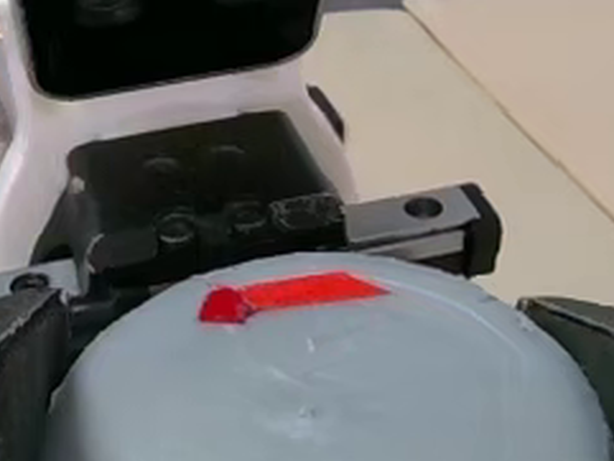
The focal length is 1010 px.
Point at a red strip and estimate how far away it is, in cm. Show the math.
Pixel: (228, 304)
Edge pixels: (203, 307), (377, 285)
Size in pixels = √((377 − 203)² + (307 − 285)²) = 175 px
Real size ≈ 1.8 cm
Depth = focal length × real size ÷ size in pixels = 1010 × 1.8 ÷ 175 = 10.4 cm
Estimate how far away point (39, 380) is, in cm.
8.7
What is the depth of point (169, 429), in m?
0.082
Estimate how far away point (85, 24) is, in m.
0.129
